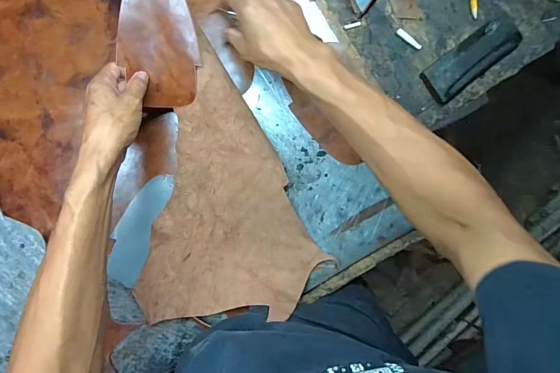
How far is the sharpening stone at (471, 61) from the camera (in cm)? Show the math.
Edges: (429, 91), (514, 24)
Real size ~ 15.5 cm
Size in the image = sqrt((514 - 429)**2 + (91 - 24)**2) = 108 px
Focal length ~ 350 px
Depth = focal length * real size / size in the image = 350 * 15.5 / 108 = 50.2 cm
